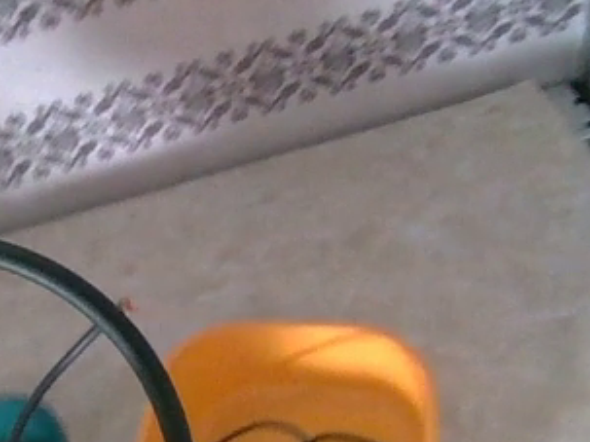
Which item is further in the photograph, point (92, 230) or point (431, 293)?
point (92, 230)

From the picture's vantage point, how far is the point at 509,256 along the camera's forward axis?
1.860ft

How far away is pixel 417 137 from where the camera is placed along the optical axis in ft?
2.174

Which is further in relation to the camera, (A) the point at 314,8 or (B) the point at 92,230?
(B) the point at 92,230

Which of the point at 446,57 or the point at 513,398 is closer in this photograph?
the point at 513,398

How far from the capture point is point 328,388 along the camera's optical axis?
0.496 meters

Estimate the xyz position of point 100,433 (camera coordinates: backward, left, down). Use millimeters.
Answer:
(-510, 133, 145)

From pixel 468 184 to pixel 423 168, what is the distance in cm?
3.8

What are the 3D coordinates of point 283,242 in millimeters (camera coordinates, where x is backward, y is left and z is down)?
(-605, 11, 17)

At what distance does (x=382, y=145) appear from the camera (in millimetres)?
664

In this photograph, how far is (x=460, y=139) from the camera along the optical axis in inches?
25.79

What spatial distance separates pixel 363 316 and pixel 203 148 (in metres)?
0.218

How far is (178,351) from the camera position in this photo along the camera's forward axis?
467 mm

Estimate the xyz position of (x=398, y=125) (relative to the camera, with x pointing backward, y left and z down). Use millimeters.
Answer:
(-678, -86, -82)

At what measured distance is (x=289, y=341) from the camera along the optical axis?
0.472 m

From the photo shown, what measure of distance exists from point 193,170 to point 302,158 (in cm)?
9.7

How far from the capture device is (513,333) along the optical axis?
0.523 meters

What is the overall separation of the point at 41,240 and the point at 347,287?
0.889 feet

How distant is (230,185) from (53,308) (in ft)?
0.595

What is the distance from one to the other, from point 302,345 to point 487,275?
0.157 metres

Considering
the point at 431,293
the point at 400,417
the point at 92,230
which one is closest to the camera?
the point at 400,417

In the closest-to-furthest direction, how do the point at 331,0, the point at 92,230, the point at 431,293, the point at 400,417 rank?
the point at 400,417 < the point at 431,293 < the point at 331,0 < the point at 92,230

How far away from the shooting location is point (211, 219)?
24.93 inches
